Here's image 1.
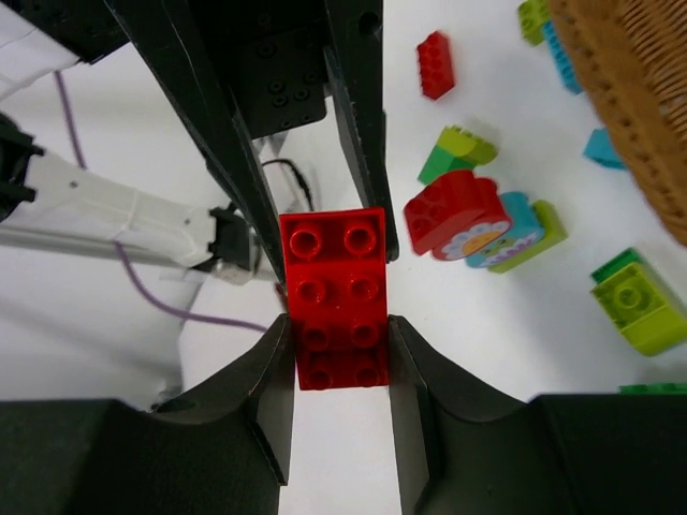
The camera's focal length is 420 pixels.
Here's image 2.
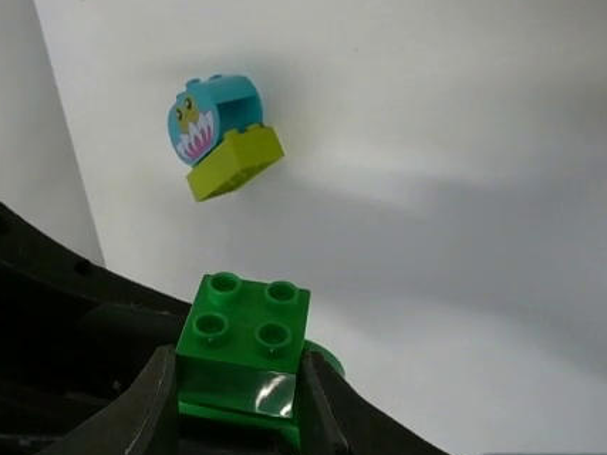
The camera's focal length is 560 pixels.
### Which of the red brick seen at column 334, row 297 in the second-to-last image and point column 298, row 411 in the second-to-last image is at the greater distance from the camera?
Point column 298, row 411 in the second-to-last image is farther.

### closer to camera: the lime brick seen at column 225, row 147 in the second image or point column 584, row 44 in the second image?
Point column 584, row 44 in the second image.

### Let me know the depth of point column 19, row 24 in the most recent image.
Estimated at 62.5 cm.

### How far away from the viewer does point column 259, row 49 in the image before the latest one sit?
Maybe 15.9 cm.

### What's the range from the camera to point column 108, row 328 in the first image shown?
That's 111.0 cm.

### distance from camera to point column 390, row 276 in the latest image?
Roughly 29.3 cm.

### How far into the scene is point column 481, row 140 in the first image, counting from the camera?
Around 36.8 cm.

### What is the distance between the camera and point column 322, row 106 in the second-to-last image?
Point column 322, row 106 in the second-to-last image sits about 19.2 cm away.

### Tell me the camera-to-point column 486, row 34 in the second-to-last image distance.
40.9 cm, roughly.

